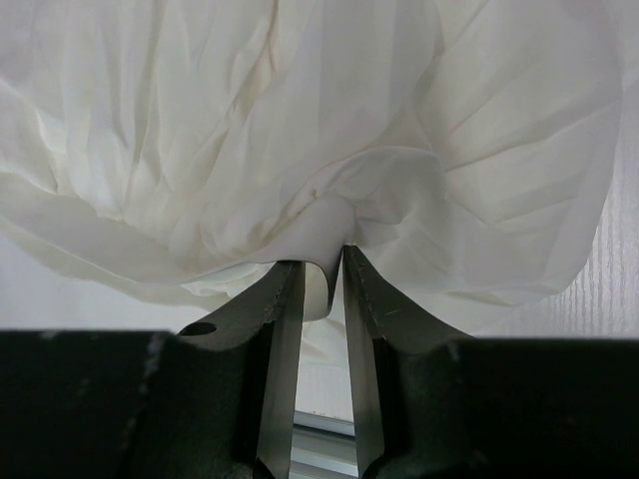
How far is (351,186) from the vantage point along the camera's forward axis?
0.563 ft

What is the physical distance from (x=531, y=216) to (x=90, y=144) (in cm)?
23.6

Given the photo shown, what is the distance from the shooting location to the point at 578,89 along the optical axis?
163 mm

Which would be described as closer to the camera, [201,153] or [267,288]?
[267,288]

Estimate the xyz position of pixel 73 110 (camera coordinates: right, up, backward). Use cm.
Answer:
(-14.4, 7.6, -22.2)

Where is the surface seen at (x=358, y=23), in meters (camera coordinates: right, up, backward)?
(0.015, 0.096, -0.170)

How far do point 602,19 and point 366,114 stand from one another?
103mm

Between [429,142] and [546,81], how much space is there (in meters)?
0.05

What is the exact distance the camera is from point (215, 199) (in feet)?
0.67

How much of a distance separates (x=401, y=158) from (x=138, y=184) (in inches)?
5.74

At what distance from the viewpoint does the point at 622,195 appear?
17.5cm

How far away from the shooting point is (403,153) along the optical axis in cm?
17.2

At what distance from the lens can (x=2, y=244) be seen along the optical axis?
0.37 m

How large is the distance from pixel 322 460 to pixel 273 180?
199 millimetres

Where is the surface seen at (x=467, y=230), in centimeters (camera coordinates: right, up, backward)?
(6.8, 0.6, -18.5)

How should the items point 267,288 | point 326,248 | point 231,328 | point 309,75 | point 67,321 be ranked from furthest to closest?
point 67,321 → point 309,75 → point 326,248 → point 267,288 → point 231,328

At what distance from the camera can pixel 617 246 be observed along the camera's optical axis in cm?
18.0

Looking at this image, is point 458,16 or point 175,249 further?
point 175,249

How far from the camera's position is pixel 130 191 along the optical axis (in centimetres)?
21.9

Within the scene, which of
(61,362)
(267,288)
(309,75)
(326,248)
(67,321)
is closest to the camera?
(61,362)

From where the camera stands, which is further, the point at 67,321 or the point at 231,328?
the point at 67,321

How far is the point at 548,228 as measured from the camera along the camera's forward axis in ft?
0.59
